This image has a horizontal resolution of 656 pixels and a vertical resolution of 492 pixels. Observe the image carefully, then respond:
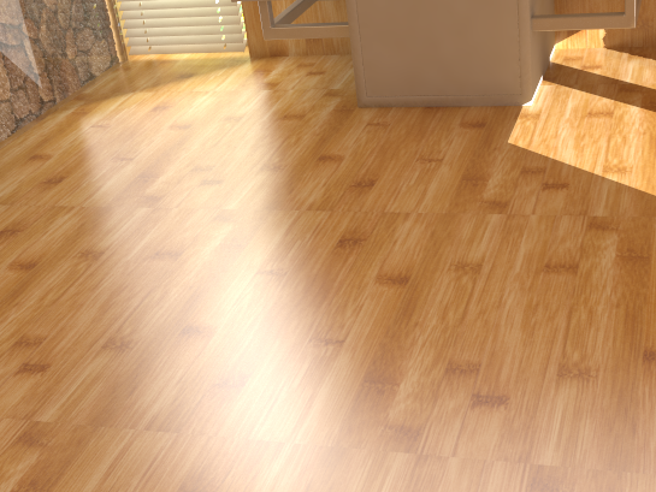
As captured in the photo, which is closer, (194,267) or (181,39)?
(194,267)

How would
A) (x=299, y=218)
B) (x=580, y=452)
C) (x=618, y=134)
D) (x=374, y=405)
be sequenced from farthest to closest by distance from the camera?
1. (x=618, y=134)
2. (x=299, y=218)
3. (x=374, y=405)
4. (x=580, y=452)

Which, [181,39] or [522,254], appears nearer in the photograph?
[522,254]

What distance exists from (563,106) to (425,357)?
1.24m

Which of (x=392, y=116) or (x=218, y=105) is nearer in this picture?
(x=392, y=116)

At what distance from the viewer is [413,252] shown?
2167 millimetres

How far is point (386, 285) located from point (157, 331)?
1.46ft

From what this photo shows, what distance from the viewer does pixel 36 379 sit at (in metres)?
1.90

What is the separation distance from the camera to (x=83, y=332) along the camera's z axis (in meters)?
2.04

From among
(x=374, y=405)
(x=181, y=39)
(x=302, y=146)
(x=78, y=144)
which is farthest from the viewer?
(x=181, y=39)

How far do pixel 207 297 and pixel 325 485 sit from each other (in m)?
0.66

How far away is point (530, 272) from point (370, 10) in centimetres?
111

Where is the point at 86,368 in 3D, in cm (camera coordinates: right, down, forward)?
(-43, 22, 191)

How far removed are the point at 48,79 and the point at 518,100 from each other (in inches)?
55.7

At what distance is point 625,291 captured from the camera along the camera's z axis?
1.92 metres

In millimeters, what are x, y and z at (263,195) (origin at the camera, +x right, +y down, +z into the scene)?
(-152, -118, 2526)

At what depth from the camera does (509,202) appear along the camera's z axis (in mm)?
2322

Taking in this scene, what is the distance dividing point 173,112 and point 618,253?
1554 millimetres

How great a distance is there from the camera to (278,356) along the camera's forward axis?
1.87m

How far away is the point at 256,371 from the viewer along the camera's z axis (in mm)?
1834

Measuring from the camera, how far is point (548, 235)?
2.16 m

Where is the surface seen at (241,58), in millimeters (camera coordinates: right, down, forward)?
(-285, -618, 3588)

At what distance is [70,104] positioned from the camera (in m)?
3.36
